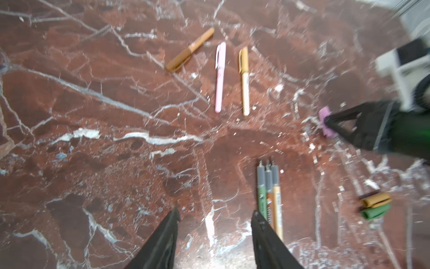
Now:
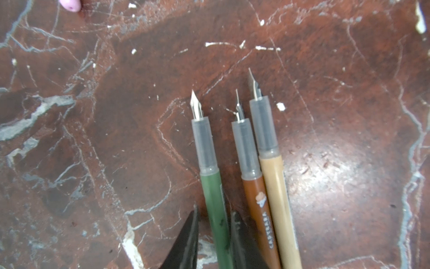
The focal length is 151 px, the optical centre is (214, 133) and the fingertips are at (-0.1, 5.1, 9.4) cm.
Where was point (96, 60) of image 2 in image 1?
[218, 130]
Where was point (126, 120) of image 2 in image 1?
[225, 156]
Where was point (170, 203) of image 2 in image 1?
[236, 199]
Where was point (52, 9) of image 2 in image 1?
[206, 105]
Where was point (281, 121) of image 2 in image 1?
[280, 175]
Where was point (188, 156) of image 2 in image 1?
[248, 179]
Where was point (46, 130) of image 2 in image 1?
[182, 147]
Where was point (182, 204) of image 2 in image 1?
[241, 201]
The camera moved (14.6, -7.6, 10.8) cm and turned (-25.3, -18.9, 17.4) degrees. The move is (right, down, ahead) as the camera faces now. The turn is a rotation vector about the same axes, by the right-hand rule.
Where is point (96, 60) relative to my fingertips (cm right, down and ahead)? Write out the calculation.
In image 1: (218, 130)
Lens distortion: small
Without the rotation = (218, 130) rotated by (25.3, 18.9, -17.4) degrees = (261, 46)
Shift in x = 261 - 96 = 165 px
Pixels from centre = 261 - 214 = 47 px
Depth = (focal length * move right - pixels from centre * move ahead) / shift = (151 * 14.6 - 47 * 10.8) / 165 = (2204.6 - 507.6) / 165 = 1697 / 165 = 10.3 cm
Right of the camera ~ -8.1 cm
Down from the camera ~ -4.6 cm
From the fingertips = (right, down, depth) - fingertips = (-8.1, -4.6, 10.3) - (-0.1, 5.1, 9.4) = (-8.0, -9.7, 0.9) cm
Between the fingers? no
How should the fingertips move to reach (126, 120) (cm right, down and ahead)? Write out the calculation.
In image 1: (225, 156)
Lens distortion: small
Without the rotation = (225, 156) rotated by (25.3, 18.9, -17.4) degrees = (276, 74)
Shift in x = 276 - 126 = 150 px
Pixels from centre = 276 - 214 = 62 px
Depth = (focal length * move right - pixels from centre * move ahead) / shift = (151 * 14.6 - 62 * 10.8) / 150 = (2204.6 - 669.6) / 150 = 1535 / 150 = 10.2 cm
Right of the camera = (x - centre x) * depth / focal length = (126 - 214) * 10.2 / 151 = -5.9 cm
Down from the camera = (y - centre y) * depth / focal length = (120 - 133) * 10.2 / 151 = -0.9 cm
From the fingertips = (right, down, depth) - fingertips = (-5.9, -0.9, 10.2) - (-0.1, 5.1, 9.4) = (-5.8, -6.0, 0.8) cm
Between the fingers? no
